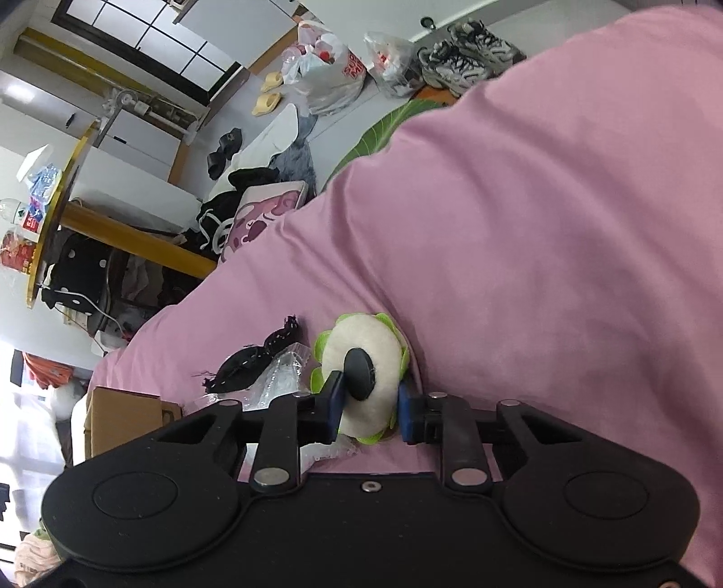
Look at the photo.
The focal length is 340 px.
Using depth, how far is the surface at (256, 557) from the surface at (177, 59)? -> 310.9 centimetres
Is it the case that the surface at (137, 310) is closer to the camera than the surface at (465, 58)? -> nope
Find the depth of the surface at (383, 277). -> 17.2 centimetres
